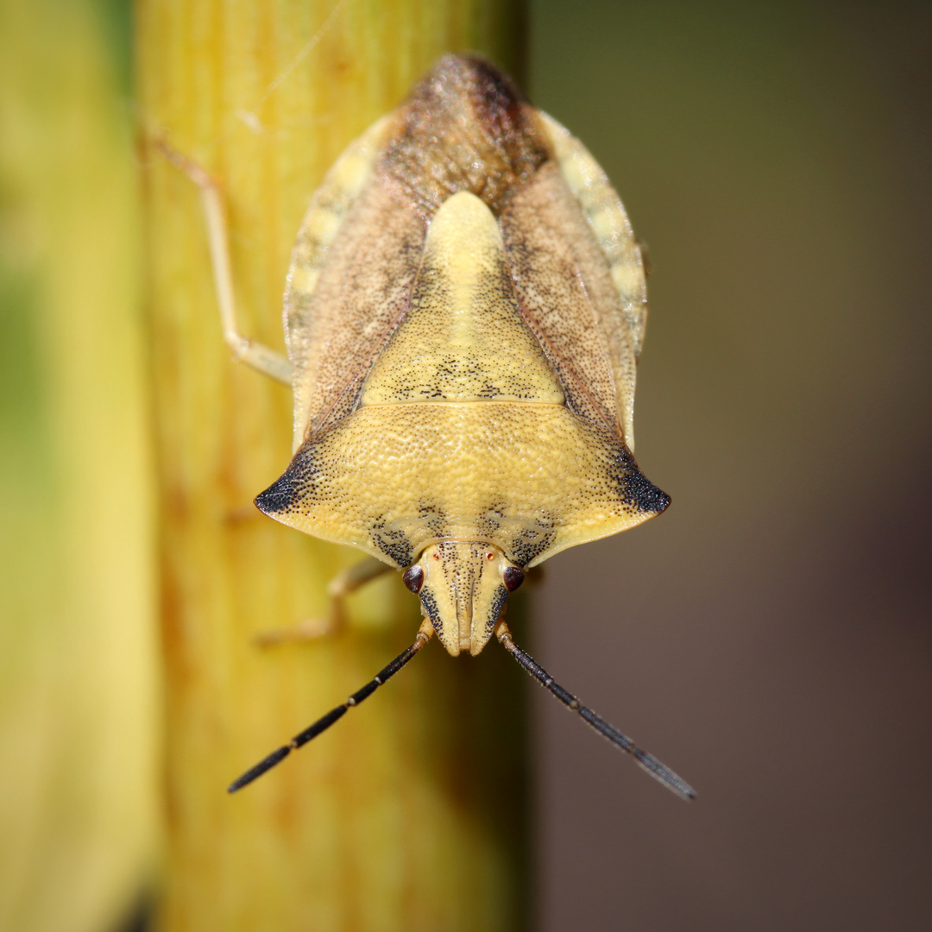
Q: What does the shield bug near (457, 363) measure across?
A: 0.8 cm.
Q: Quick question, how long is the shield bug near (457, 363)?
A: 1.2 cm.
